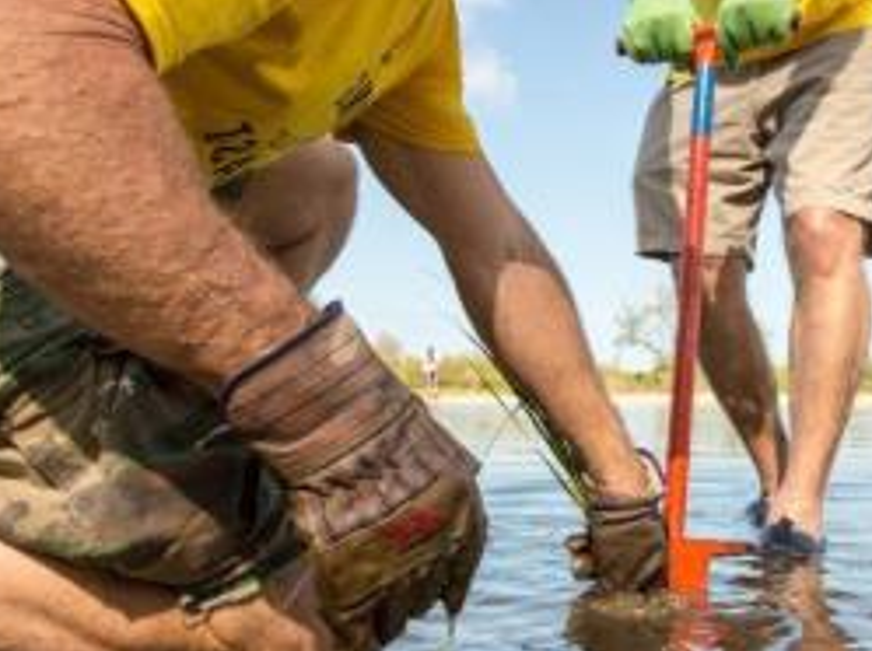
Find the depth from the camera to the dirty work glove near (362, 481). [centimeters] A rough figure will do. It's roughly 110 centimeters from the lens.
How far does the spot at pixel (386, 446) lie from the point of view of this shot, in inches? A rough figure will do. The depth is 43 inches.
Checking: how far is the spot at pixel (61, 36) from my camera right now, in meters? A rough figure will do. I'd say 0.98 meters.
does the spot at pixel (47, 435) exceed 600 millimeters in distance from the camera yes
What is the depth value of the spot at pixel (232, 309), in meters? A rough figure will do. Close to 1.05 meters.
